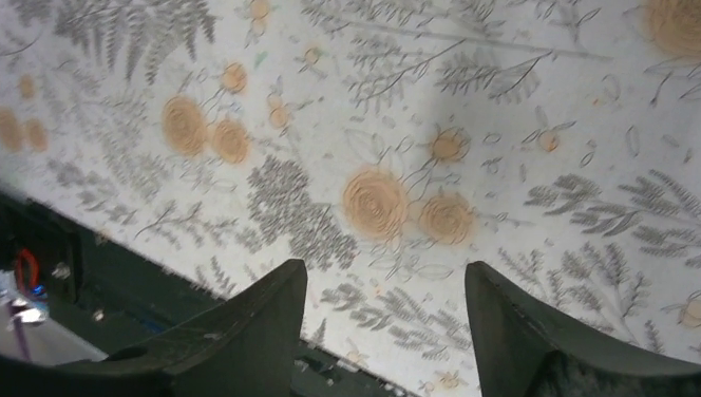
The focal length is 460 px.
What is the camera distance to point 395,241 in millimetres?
255

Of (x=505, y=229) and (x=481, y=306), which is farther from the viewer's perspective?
(x=505, y=229)

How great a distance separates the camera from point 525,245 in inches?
8.63

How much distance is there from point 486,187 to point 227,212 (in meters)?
0.176

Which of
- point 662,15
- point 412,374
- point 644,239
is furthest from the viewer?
point 412,374

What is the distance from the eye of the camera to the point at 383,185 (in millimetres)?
251

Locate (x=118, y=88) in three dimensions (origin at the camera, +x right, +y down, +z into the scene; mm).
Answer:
(-163, -78, 339)

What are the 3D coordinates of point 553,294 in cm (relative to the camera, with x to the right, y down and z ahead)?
(10.1, 4.7, 21.7)

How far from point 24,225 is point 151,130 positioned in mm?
194

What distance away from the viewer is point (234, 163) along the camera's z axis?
30.1cm

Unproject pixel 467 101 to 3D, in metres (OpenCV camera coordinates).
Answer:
(0.056, -0.047, 0.218)

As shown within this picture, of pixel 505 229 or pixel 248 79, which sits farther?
pixel 248 79

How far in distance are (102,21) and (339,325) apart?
263mm

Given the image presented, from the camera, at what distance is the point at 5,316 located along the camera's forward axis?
0.508m

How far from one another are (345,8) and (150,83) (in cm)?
15.8

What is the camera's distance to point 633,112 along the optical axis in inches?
7.22

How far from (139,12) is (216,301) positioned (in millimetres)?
203

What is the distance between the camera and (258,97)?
280 millimetres

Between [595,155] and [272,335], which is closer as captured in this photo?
[272,335]

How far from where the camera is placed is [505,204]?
0.720 ft

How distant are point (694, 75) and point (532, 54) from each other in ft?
0.209

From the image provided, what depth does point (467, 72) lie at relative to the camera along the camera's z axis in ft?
0.705

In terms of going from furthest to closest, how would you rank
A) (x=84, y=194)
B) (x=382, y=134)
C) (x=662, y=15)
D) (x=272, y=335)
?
(x=84, y=194), (x=382, y=134), (x=662, y=15), (x=272, y=335)
